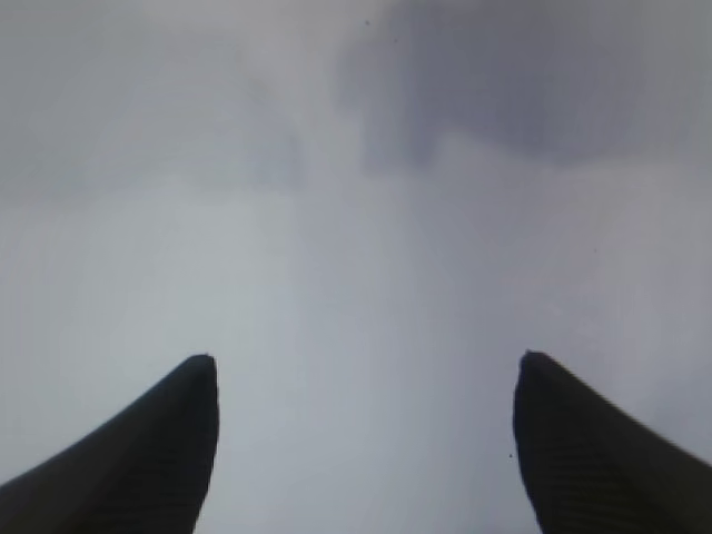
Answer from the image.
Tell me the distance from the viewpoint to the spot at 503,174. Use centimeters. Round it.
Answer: Approximately 22 cm.
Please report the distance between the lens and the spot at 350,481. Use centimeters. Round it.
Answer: Approximately 25 cm.
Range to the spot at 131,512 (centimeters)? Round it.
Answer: Approximately 8 cm.
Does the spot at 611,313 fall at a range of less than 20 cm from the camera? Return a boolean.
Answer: False
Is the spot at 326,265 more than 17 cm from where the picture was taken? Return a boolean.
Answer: True
